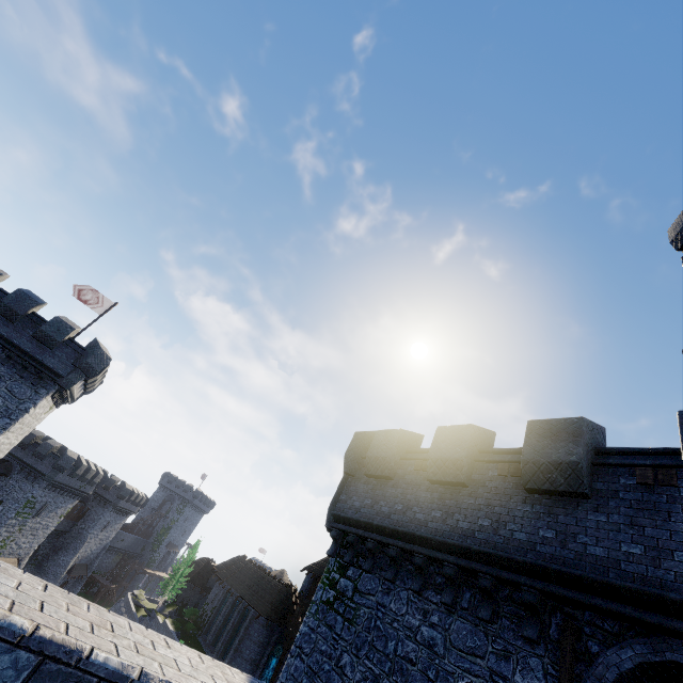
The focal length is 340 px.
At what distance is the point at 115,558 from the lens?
66.8 meters

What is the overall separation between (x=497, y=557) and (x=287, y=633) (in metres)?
38.6

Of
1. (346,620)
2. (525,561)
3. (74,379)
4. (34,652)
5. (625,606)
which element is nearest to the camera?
(34,652)

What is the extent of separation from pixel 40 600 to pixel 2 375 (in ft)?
85.2

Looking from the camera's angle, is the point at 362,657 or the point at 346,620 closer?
the point at 362,657

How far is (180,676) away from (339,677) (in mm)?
9098

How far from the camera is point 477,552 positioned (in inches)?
325

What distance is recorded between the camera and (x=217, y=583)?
47406 millimetres

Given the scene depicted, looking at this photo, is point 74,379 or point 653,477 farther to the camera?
point 74,379

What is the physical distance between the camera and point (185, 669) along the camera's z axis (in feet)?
9.06

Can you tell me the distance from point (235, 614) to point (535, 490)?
45368mm

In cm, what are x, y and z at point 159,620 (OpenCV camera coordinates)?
(-2253, 3455, 4228)

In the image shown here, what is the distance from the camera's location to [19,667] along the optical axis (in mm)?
2029

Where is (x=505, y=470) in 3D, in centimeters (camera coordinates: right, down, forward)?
(439, 345, 916)

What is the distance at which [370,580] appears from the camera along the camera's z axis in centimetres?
1041

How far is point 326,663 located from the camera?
959 cm

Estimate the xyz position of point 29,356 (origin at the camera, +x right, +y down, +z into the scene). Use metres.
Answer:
(-19.55, 0.97, 21.39)

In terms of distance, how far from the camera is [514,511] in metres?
8.30

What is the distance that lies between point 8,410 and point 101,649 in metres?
26.0

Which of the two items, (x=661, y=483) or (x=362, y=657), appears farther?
(x=362, y=657)

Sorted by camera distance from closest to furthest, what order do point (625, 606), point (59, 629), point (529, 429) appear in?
point (59, 629)
point (625, 606)
point (529, 429)

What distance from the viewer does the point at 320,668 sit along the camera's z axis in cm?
959

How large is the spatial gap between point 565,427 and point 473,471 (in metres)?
2.83
